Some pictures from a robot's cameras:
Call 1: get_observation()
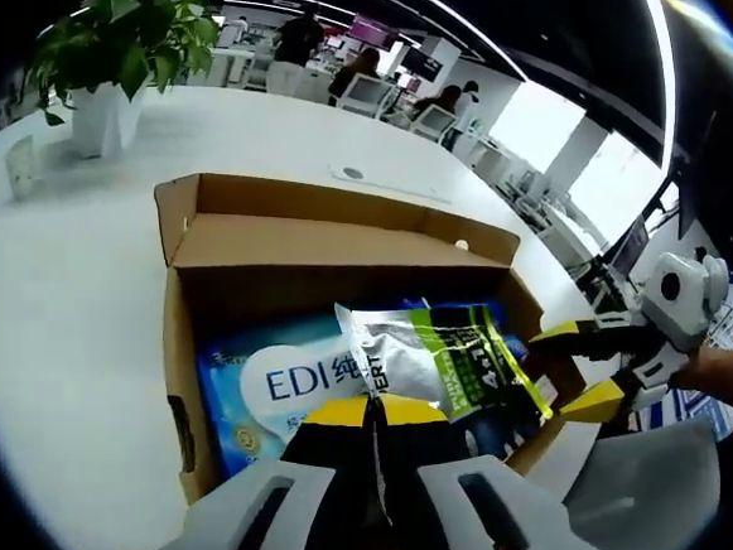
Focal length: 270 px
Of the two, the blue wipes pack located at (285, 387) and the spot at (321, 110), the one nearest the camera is the blue wipes pack located at (285, 387).
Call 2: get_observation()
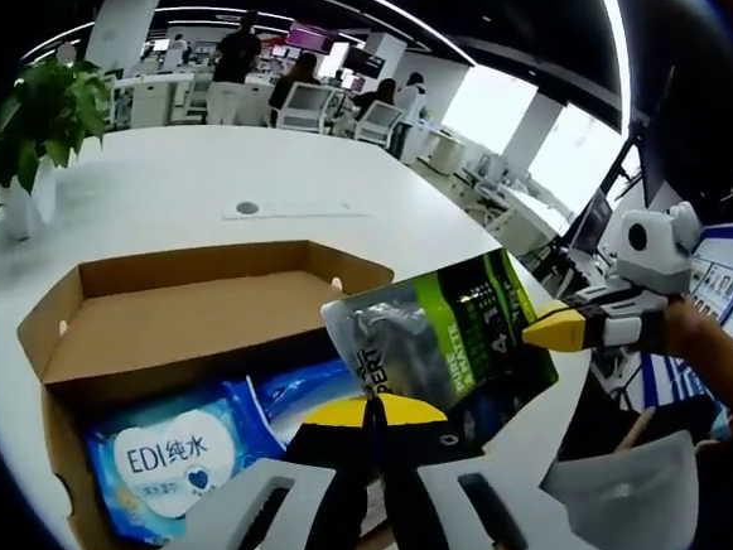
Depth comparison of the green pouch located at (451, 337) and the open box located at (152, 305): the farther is the open box.
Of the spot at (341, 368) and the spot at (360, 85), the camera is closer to the spot at (341, 368).
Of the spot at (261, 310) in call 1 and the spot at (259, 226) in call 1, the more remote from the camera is the spot at (259, 226) in call 1.
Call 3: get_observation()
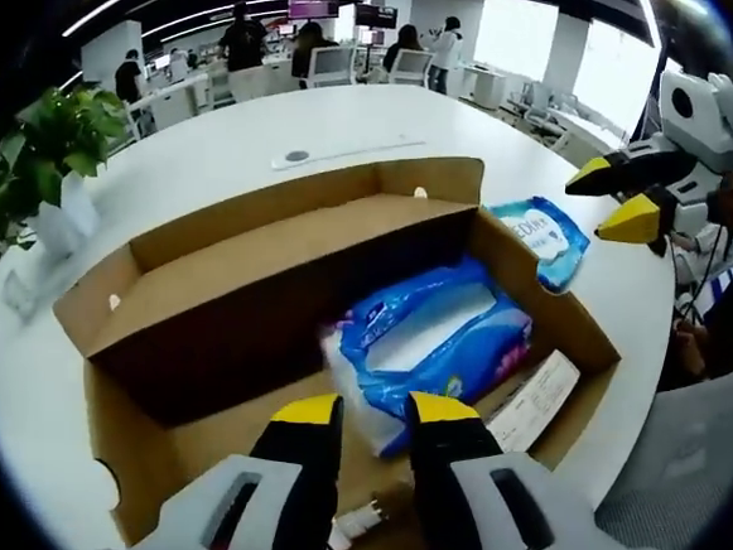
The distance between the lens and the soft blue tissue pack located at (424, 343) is 14.3 centimeters.
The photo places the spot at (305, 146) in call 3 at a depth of 42.6 centimeters.
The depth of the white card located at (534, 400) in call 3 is 11.5 centimeters.
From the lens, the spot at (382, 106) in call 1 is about 241.1 centimeters away.
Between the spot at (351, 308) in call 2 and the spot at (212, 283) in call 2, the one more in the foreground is the spot at (351, 308) in call 2.
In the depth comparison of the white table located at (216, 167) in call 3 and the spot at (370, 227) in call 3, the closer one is the spot at (370, 227) in call 3.
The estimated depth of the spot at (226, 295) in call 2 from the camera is 23.8 centimeters.
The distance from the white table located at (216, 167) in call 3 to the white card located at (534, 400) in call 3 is 51.8 centimeters.
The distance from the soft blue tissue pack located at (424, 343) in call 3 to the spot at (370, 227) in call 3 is 8.0 centimeters.
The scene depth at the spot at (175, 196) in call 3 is 33.3 centimeters.
